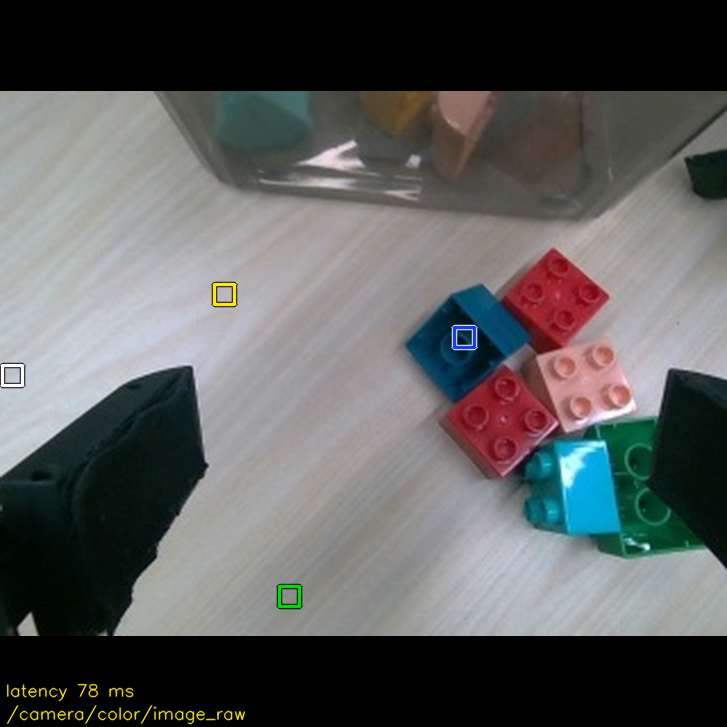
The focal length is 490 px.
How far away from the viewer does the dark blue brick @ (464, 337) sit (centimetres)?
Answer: 18.9 centimetres
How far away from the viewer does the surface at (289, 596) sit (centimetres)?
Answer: 18.7 centimetres
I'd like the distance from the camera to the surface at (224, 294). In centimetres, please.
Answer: 21.8 centimetres
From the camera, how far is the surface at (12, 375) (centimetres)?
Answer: 20.9 centimetres
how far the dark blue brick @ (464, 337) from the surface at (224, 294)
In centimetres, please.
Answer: 10.6 centimetres
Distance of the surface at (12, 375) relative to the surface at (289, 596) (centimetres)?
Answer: 14.6 centimetres
